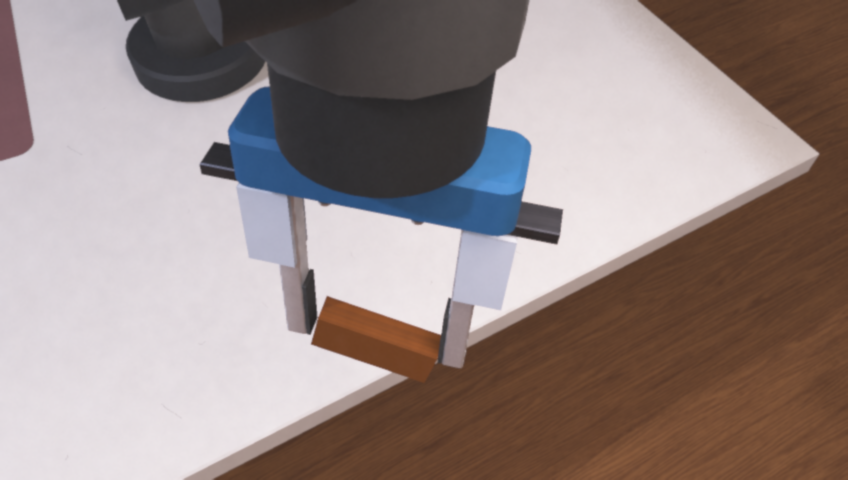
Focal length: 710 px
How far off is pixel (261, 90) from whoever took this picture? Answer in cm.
Roughly 25.4 centimeters.
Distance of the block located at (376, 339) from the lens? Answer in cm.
It's 32.1 centimeters away.
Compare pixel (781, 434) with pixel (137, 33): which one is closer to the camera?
Looks like pixel (137, 33).
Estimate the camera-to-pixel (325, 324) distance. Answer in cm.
32.1 centimeters or so.
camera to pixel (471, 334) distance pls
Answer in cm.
The depth is 58.6 centimeters.
